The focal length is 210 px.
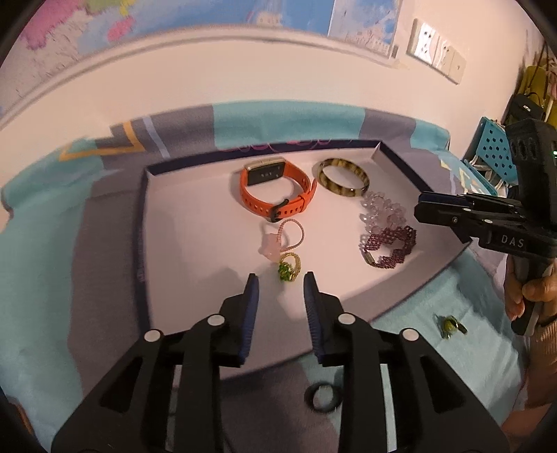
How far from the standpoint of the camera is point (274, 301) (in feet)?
0.45

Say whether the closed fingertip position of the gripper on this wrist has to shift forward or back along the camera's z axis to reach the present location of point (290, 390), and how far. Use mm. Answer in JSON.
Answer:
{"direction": "back", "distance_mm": 28}

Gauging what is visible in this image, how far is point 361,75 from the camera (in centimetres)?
27.5

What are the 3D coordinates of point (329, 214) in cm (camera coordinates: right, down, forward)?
(4.6, -1.0, 19.7)

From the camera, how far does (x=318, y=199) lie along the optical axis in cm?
20.8

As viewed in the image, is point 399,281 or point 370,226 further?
point 370,226

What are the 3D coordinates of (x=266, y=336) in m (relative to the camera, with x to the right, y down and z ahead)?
(-0.008, 0.071, 0.123)

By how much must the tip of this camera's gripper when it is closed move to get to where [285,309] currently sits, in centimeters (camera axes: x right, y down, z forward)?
(0.4, 2.2, 0.6)

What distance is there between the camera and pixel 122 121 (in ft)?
0.67

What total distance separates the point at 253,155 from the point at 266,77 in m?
0.13

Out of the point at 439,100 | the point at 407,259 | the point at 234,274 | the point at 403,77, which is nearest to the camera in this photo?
the point at 234,274

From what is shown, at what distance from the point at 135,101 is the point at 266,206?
8.96 inches

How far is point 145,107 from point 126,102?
0.03 metres

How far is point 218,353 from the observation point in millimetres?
63

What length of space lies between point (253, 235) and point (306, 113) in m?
0.22

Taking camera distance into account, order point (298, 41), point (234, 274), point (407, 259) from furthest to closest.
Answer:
point (298, 41) → point (407, 259) → point (234, 274)

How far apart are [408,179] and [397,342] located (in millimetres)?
236

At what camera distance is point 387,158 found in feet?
0.85

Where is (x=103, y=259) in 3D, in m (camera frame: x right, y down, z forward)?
(-0.149, 0.029, 0.133)

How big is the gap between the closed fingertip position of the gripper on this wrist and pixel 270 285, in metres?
0.02

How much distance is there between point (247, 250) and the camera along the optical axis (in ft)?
0.53

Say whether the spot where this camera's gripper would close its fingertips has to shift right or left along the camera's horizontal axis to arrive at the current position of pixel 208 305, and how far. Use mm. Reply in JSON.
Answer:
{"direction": "left", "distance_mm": 47}

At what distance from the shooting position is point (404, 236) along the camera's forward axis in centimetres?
18.2

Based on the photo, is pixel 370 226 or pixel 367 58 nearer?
pixel 370 226

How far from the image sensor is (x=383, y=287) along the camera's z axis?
154 millimetres

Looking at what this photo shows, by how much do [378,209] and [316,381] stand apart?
0.17 meters

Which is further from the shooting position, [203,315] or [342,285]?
[342,285]
